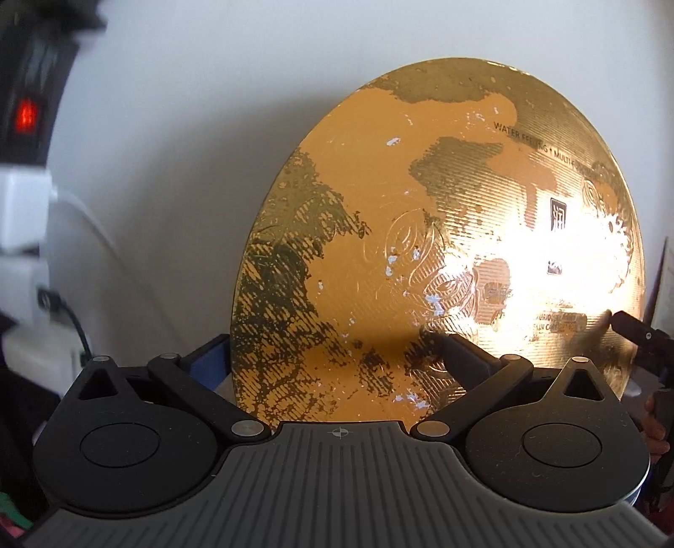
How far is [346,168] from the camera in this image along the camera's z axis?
113 mm

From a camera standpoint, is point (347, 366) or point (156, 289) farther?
point (156, 289)

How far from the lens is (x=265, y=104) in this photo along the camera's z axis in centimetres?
22.5

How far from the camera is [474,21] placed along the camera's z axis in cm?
24.0

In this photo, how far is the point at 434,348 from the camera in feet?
0.44

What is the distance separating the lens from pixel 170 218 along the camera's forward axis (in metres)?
0.23

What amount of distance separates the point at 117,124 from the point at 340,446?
0.28 meters

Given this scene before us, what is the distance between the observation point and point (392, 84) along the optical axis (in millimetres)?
114

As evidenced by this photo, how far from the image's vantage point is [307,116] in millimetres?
237

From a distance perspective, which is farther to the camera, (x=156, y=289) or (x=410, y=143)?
(x=156, y=289)

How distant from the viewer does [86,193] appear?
0.20m

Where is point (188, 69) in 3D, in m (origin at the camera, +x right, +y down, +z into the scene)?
(-0.128, -0.161, 0.197)

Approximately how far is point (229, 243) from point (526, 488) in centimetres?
25.3

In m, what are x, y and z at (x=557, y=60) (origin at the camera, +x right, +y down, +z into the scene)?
(0.277, -0.269, 0.274)

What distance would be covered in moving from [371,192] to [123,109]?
23.1cm

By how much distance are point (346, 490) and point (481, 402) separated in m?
0.04

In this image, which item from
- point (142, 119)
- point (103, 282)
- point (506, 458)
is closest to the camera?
point (506, 458)

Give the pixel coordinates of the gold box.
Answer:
(421,253)
